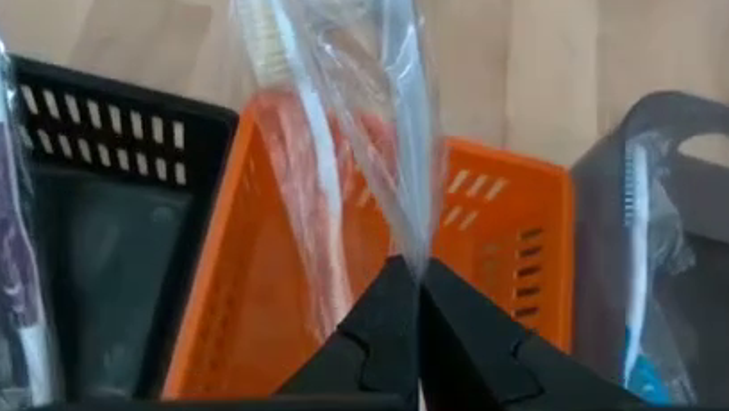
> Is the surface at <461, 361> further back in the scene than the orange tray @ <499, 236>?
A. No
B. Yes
A
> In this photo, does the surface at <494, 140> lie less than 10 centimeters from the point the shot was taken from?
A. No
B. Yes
A
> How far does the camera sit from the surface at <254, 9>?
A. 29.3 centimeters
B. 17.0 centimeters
B
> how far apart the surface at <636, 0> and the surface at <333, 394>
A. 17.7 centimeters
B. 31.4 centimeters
B
